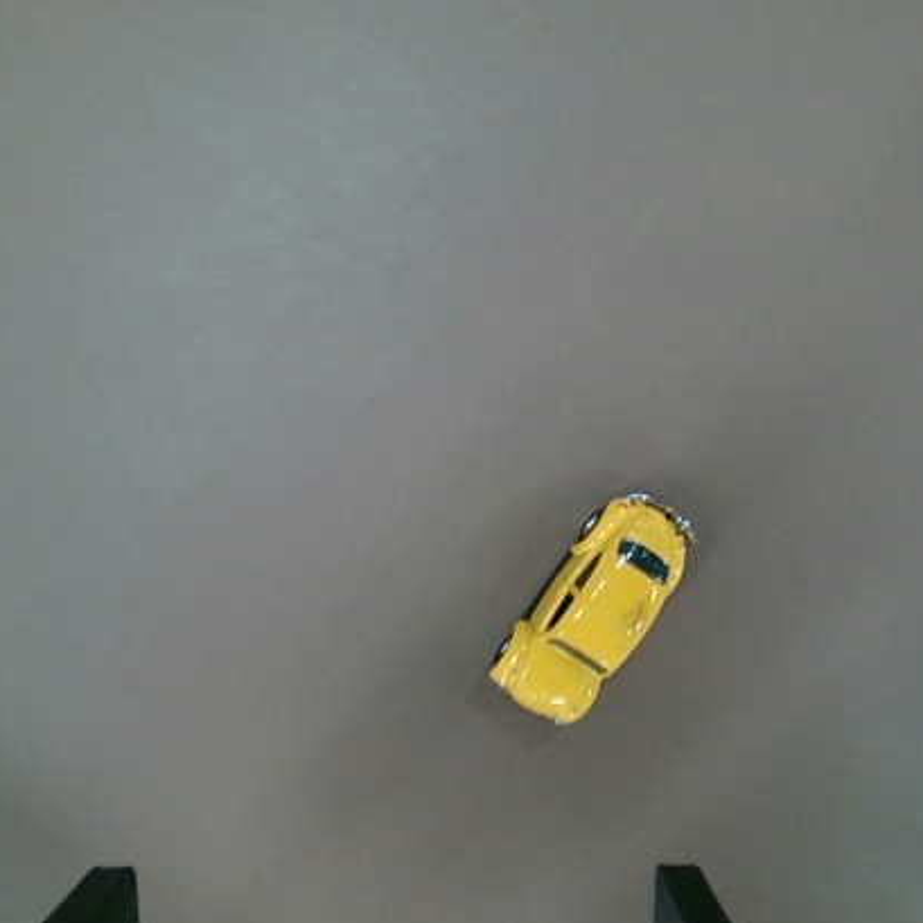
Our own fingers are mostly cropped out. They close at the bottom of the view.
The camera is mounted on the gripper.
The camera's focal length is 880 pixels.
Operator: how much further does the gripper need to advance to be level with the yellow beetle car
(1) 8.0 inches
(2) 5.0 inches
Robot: (1)
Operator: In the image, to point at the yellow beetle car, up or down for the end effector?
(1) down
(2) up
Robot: (2)
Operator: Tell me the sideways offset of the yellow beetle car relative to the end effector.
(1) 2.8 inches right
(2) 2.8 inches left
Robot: (1)
